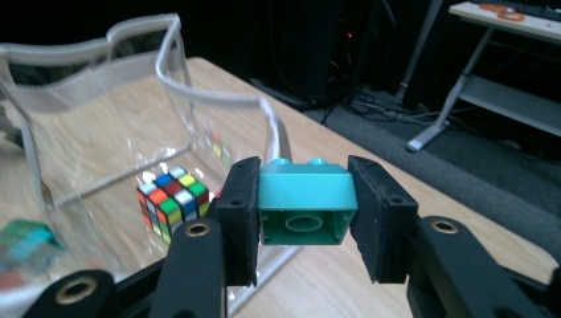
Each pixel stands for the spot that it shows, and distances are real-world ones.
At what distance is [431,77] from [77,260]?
212.0 cm

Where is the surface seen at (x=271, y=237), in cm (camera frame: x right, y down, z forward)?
(-0.3, 2.8, 10.3)

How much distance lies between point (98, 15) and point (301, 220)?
4.302ft

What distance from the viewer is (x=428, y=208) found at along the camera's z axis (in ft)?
1.367

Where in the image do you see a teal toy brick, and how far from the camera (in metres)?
(303,204), 0.089 metres

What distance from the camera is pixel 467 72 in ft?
5.253

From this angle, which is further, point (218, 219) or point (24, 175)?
point (24, 175)

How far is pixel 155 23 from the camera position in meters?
0.298

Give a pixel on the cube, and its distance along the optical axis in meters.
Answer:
(171, 199), 0.304 meters

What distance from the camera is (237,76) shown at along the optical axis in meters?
1.766

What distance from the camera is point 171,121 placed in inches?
20.22

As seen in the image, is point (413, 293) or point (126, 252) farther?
point (126, 252)

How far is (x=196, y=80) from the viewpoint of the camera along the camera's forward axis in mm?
652

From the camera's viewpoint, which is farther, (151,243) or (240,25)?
(240,25)

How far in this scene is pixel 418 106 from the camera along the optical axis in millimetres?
2056

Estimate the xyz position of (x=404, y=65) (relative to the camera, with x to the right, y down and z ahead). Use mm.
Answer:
(898, -677, 2079)

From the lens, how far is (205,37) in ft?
5.125

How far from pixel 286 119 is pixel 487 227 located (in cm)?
36.3

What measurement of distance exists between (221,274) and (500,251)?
0.447m
